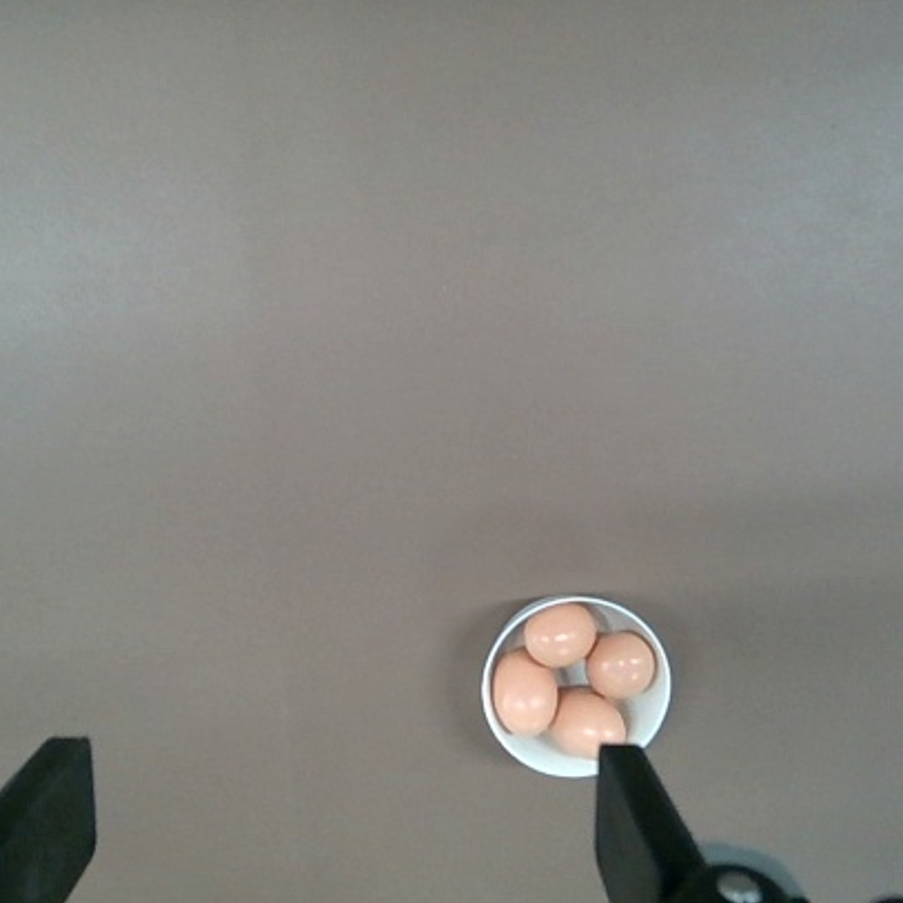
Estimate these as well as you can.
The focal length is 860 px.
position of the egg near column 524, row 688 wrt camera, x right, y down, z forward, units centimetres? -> (7.2, 15.0, 53.6)
